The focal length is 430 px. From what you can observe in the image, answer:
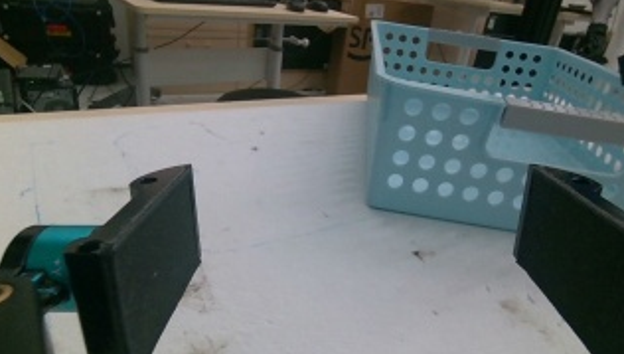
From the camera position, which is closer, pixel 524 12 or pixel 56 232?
pixel 56 232

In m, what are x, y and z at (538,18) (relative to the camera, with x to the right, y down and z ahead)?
(0.720, -0.503, 1.353)

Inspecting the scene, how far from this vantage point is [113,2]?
238.0 centimetres

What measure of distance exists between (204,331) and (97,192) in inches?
5.02

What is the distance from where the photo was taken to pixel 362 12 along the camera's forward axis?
8.034ft

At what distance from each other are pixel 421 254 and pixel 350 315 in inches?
2.61

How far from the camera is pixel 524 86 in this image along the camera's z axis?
49.0 cm

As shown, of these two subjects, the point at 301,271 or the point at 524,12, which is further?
the point at 524,12

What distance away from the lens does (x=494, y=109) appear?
235 mm

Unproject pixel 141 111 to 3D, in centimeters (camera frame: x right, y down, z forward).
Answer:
(-16.4, -6.3, 41.7)

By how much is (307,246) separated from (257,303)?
5.1 centimetres

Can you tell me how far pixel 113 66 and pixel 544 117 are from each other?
2.649m

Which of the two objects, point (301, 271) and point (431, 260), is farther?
point (431, 260)

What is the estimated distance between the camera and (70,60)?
92.87 inches

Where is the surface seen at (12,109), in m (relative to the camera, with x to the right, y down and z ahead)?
(-0.848, -0.190, 1.229)

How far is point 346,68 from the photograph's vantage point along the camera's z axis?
258.2 centimetres

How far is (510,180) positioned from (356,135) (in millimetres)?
160

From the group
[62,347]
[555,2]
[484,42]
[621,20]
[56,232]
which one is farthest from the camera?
[621,20]

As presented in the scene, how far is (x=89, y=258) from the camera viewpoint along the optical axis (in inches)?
2.57

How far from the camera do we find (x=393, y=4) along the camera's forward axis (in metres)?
2.459

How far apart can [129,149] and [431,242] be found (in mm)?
216

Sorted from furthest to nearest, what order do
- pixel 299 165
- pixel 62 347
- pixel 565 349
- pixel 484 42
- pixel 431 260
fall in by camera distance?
pixel 484 42, pixel 299 165, pixel 431 260, pixel 565 349, pixel 62 347

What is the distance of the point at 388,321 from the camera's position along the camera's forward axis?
0.608 ft
